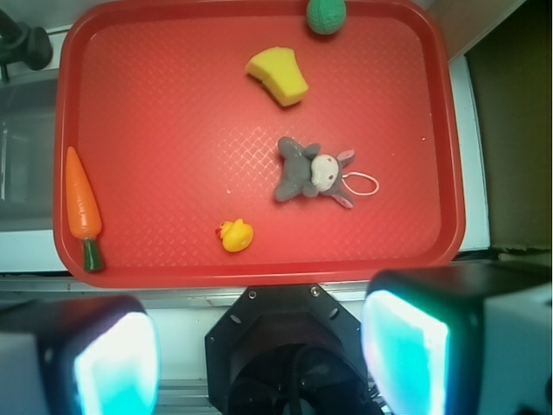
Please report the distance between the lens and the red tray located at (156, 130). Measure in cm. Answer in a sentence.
The camera is 29.2 cm from the red tray located at (156, 130).
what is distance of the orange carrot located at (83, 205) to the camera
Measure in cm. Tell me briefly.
It's roughly 26.8 cm from the lens.
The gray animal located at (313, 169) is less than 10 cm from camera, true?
Nope
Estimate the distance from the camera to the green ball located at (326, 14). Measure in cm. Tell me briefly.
27.4 cm or so.
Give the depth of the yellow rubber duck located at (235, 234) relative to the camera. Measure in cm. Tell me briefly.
Around 26.3 cm.
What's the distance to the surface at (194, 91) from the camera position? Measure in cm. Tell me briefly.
About 29.6 cm from the camera.
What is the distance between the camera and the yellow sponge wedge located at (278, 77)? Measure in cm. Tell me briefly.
It's about 26.9 cm away.
